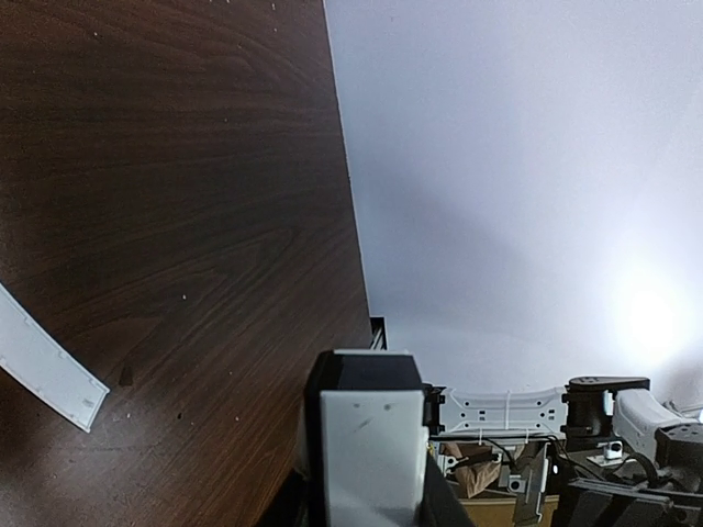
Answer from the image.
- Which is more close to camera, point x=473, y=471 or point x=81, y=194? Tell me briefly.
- Closer: point x=81, y=194
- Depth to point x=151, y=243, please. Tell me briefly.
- Looks like 0.216 m.
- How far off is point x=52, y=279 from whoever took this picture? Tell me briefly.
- I'd say 0.143 m.
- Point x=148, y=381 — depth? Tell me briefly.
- I'd say 0.204 m.
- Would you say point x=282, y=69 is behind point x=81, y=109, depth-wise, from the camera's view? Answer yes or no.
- yes
